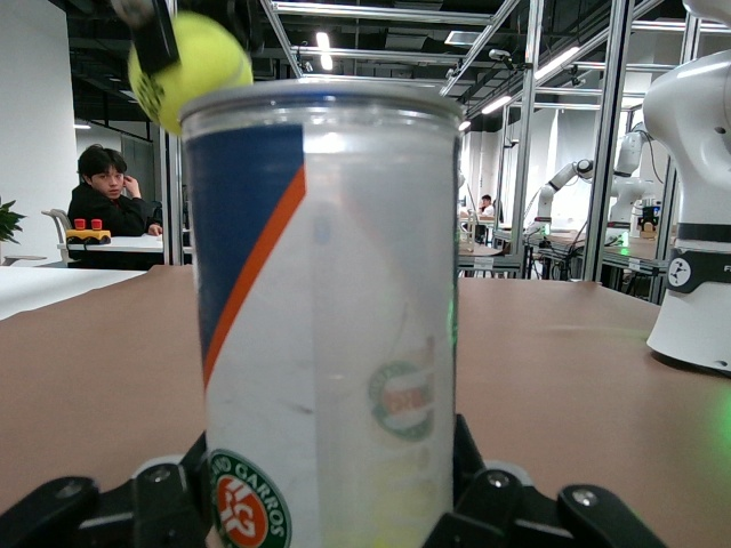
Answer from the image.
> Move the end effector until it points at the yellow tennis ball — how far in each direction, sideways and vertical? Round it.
About 3 in to the left and 7 in up.
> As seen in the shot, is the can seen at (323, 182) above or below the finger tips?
In the shot, the can seen at (323, 182) is above the finger tips.
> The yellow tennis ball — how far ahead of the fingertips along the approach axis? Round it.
4 in in the pointing direction.
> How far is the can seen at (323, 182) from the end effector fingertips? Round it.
Looks like 4 in.
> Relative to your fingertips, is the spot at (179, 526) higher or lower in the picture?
The spot at (179, 526) is lower in the picture.
